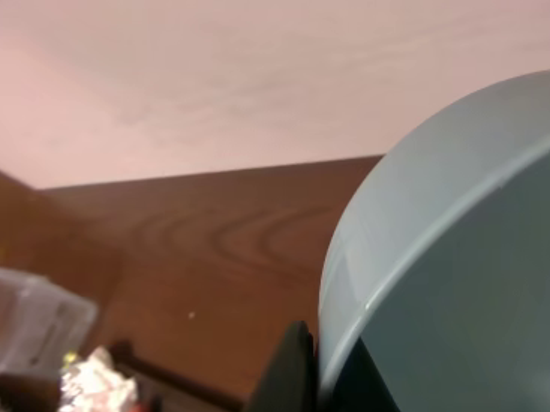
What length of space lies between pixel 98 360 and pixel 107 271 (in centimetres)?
19.5

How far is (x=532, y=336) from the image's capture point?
0.136 meters

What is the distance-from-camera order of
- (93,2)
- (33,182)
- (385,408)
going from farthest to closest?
(33,182) → (93,2) → (385,408)

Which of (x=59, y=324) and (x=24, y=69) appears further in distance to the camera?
(x=59, y=324)

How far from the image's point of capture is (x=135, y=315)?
0.699 meters

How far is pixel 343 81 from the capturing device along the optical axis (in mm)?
443

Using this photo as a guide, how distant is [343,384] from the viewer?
0.068m

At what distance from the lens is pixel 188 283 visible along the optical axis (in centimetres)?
65.6

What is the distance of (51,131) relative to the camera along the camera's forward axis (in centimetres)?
81.2

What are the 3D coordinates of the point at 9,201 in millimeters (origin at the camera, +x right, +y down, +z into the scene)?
(-618, -12, 1172)

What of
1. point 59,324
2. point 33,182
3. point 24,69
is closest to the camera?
point 24,69

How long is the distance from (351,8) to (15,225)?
41.90 inches

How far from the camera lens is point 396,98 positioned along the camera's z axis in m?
0.438

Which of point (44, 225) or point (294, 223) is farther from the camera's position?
point (44, 225)

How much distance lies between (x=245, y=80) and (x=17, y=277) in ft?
1.769

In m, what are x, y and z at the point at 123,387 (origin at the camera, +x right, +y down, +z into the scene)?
(-0.181, 0.219, 0.610)

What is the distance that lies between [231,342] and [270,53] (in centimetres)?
31.7

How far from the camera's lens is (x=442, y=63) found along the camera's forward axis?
37.8 centimetres

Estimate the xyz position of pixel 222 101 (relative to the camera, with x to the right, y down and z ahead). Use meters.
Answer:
(-0.058, -0.118, 0.546)

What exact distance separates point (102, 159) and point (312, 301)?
0.516 meters

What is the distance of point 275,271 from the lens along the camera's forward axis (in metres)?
0.564

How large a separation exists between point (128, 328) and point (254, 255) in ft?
0.749

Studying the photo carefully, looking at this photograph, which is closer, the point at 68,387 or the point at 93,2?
the point at 93,2
